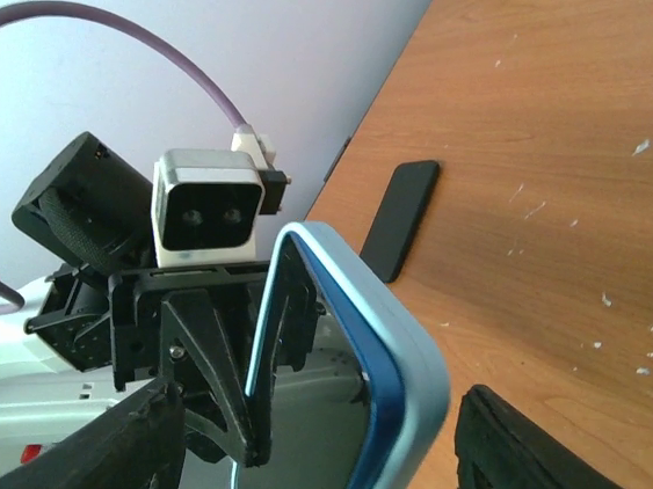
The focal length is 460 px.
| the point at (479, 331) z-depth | 14.6 in |
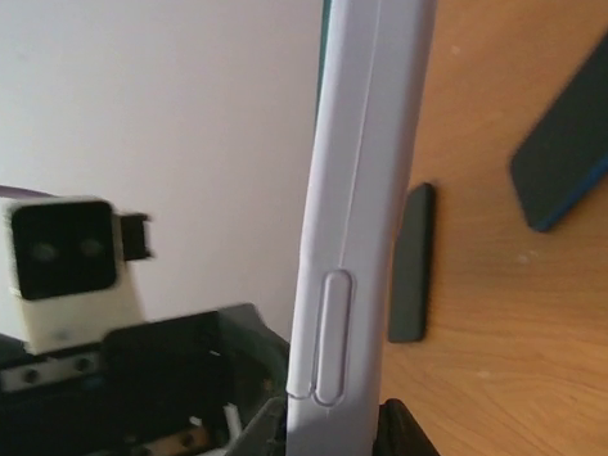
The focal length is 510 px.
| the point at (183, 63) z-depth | 28.0 in |
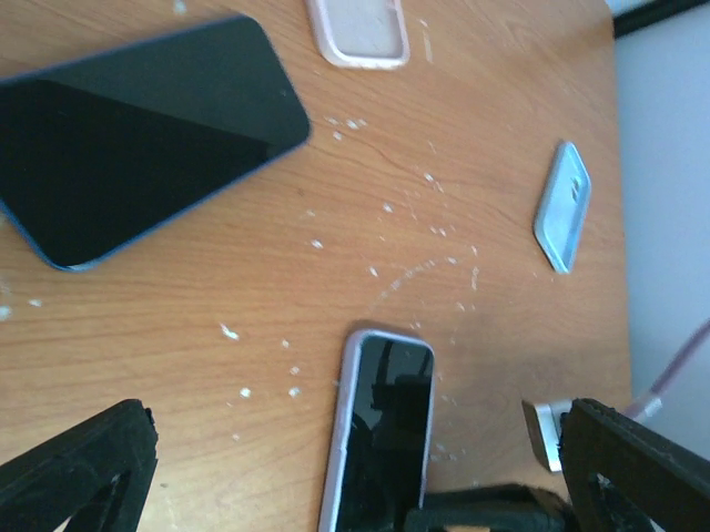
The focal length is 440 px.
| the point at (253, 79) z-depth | 8.7 in |
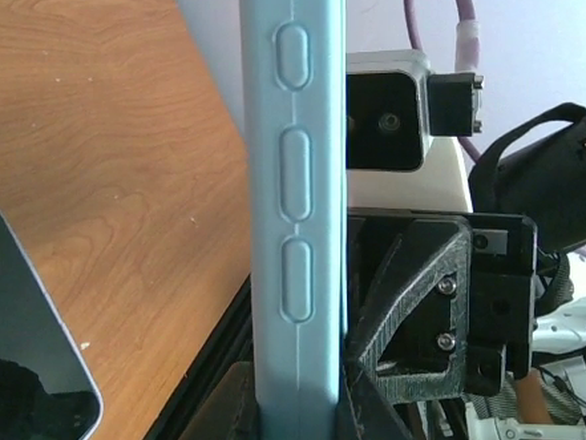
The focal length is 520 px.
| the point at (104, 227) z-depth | 15.8 in |
